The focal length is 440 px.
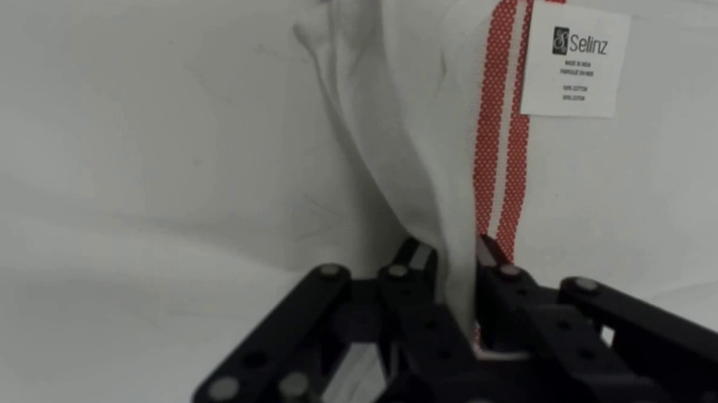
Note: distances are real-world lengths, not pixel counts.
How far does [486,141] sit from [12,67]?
0.483 feet

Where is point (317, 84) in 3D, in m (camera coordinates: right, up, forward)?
(-0.013, 0.038, 0.142)

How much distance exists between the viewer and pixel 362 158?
15.1cm

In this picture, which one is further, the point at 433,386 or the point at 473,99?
the point at 473,99

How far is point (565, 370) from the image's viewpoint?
0.09 metres

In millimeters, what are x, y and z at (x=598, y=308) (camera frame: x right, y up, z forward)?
(61, -27, 112)

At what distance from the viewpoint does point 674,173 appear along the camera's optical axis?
212mm

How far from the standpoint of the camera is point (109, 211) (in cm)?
12.5

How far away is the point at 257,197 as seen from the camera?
0.14 meters

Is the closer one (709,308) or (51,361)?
(51,361)

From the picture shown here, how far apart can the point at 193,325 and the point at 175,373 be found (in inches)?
0.64

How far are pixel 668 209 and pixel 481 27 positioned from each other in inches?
5.42

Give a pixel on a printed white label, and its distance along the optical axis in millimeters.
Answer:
[573,59], 178 millimeters

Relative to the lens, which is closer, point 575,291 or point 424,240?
point 575,291

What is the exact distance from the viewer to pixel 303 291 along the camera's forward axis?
11.7 centimetres

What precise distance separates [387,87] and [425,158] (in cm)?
2.6

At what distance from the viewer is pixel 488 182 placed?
0.564ft

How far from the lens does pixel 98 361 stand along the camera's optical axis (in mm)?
129
